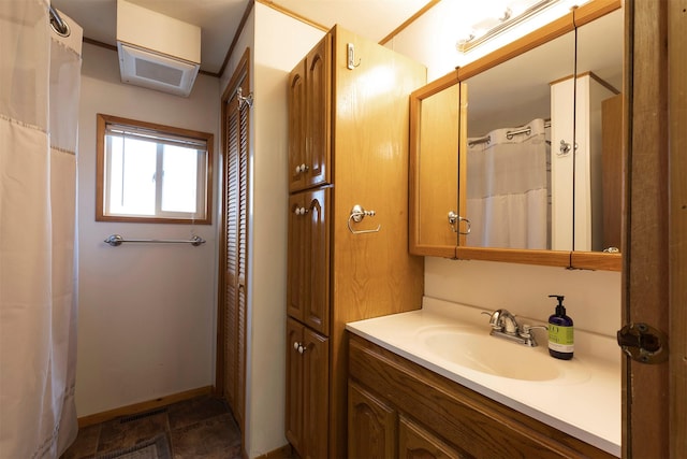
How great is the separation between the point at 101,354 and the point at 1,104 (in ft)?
5.46

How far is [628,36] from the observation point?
34 centimetres

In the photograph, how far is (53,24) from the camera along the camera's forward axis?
3.92 feet

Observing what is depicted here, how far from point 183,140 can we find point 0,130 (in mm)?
1407

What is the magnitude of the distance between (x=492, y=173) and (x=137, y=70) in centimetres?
202

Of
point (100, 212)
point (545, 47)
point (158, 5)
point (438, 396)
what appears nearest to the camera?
point (438, 396)

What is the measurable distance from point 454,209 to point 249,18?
1.44 metres

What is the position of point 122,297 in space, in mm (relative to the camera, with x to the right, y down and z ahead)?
(-1432, 439, 1961)

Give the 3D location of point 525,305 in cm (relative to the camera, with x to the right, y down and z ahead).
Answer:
(68, 28, 113)

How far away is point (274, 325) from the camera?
5.14ft

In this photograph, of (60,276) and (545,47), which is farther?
(60,276)

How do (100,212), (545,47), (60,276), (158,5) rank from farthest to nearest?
(100,212) → (158,5) → (60,276) → (545,47)

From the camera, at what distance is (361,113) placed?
130 cm

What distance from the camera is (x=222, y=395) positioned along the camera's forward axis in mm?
2195

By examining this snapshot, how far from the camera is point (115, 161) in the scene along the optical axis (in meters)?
2.00

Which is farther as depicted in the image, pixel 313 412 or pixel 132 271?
pixel 132 271

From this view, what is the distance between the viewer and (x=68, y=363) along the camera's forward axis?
1466 mm

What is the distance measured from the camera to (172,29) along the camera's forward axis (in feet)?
5.52

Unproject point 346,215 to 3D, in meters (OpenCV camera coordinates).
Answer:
(0.01, -0.06, 1.25)

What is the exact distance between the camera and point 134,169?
6.79 feet

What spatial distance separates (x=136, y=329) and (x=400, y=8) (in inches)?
98.0

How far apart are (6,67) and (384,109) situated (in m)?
1.26

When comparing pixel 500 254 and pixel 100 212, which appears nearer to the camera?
pixel 500 254
